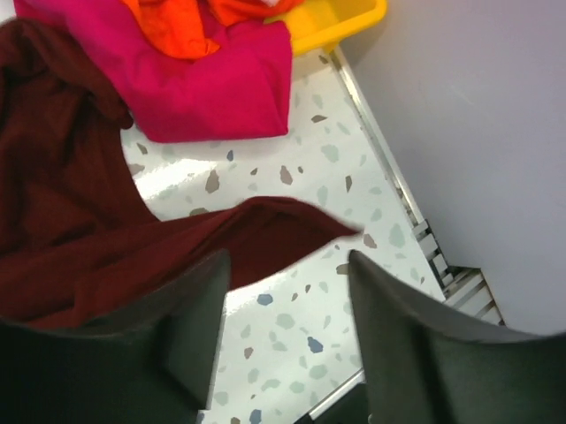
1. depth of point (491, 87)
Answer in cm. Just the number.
30.8
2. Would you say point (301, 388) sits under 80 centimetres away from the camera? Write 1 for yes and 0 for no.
1
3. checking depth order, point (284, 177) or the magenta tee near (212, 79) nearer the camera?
magenta tee near (212, 79)
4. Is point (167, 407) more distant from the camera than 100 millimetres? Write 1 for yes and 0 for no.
0
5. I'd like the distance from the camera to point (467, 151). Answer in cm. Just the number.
36.1
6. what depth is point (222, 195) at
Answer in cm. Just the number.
33.7
